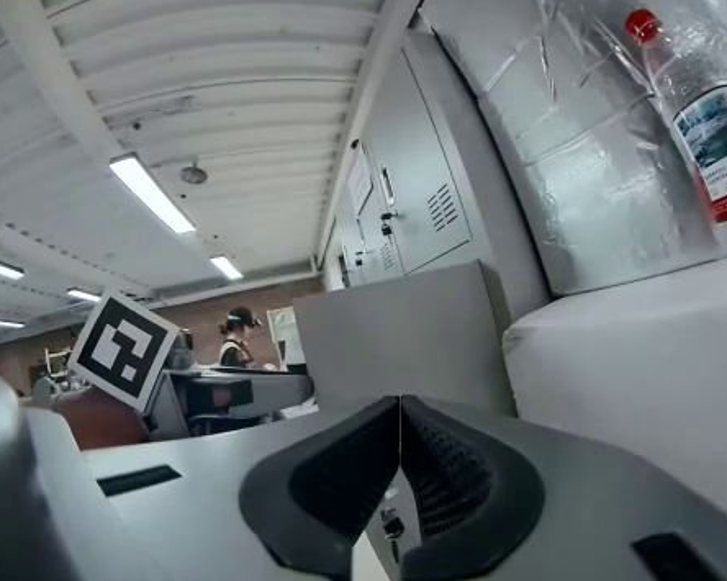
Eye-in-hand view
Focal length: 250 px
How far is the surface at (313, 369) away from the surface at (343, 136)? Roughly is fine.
2.15 metres
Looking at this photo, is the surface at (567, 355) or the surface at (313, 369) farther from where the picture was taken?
the surface at (313, 369)
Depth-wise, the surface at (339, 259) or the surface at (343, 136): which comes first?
the surface at (343, 136)
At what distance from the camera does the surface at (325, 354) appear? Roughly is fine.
0.26 metres
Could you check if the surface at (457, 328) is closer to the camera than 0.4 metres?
yes
